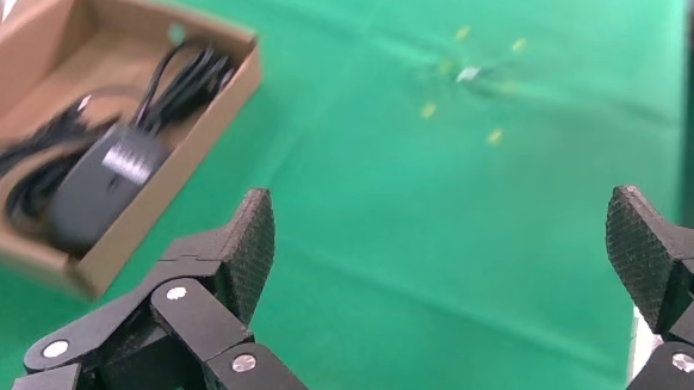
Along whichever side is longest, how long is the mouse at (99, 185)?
95 millimeters
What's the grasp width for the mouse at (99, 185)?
45 millimeters
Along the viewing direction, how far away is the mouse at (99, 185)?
354 millimeters
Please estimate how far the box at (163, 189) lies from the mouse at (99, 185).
44 millimeters
